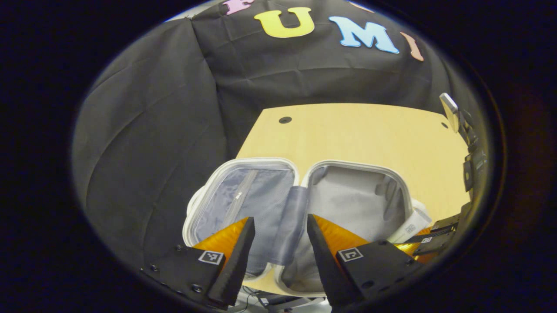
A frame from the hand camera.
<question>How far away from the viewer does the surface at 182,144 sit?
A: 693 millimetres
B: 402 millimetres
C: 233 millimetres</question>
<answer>A</answer>
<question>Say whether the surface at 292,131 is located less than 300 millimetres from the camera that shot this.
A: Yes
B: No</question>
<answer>B</answer>
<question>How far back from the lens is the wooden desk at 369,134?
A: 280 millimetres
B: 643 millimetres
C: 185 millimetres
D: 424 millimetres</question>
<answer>D</answer>
